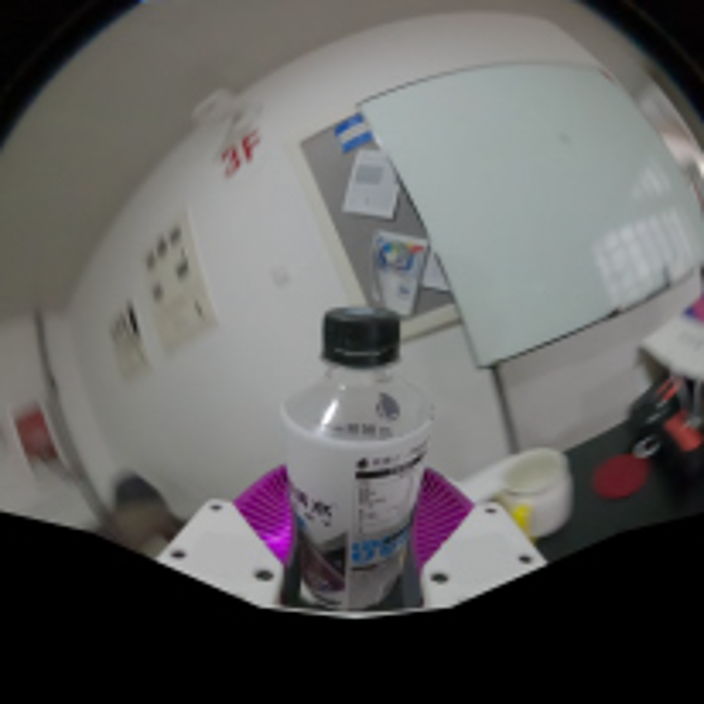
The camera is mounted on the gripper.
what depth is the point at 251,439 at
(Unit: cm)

Depth: 151.8 centimetres.

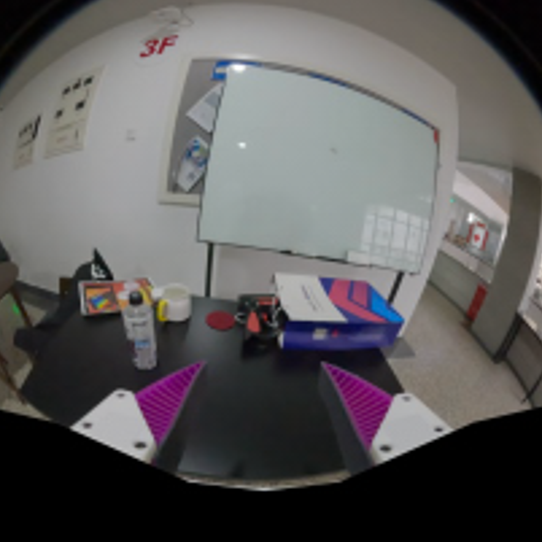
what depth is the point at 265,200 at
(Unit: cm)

Depth: 98.2 centimetres.

